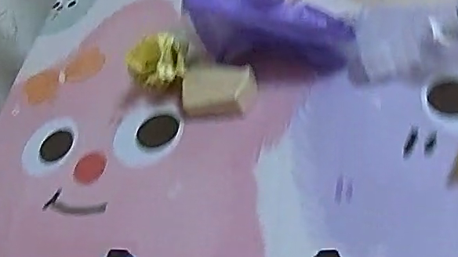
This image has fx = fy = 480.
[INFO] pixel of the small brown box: 217,90
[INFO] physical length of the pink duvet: Not in frame.
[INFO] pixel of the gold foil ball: 158,59
